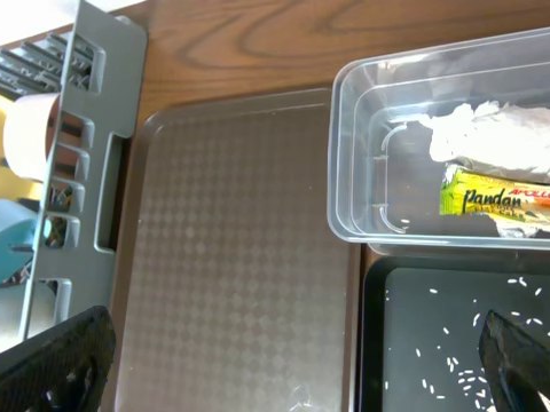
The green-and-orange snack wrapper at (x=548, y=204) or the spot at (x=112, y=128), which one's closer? the green-and-orange snack wrapper at (x=548, y=204)
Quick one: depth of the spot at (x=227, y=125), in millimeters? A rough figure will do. ~433 millimeters
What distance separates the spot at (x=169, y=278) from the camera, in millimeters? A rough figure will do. ~433 millimeters
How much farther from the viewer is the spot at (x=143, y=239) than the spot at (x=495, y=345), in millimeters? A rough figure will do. ~376 millimeters
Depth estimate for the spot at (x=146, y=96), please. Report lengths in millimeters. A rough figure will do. ~507 millimeters
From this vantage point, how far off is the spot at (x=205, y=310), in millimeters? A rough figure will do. ~403 millimeters
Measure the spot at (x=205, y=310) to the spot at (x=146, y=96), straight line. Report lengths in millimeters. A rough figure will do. ~297 millimeters
